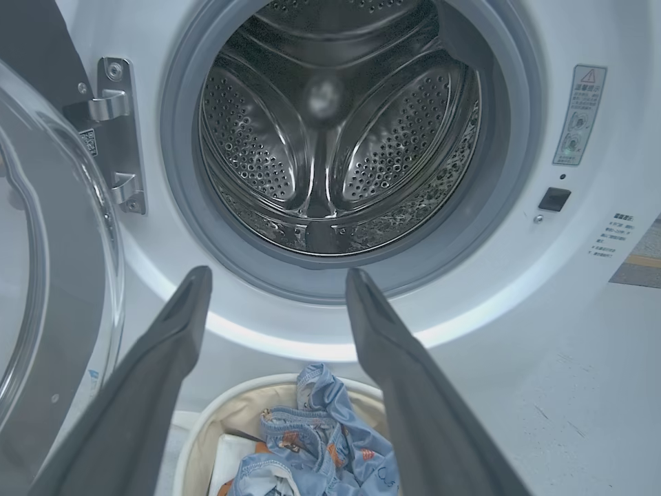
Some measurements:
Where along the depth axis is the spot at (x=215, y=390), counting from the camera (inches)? 18.4 inches
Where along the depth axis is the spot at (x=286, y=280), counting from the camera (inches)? 15.7 inches
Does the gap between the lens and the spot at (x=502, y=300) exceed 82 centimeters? no
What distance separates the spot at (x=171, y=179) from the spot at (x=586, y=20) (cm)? 35.6 centimeters
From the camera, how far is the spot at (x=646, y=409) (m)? 0.778 meters
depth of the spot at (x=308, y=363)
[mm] 439 millimeters
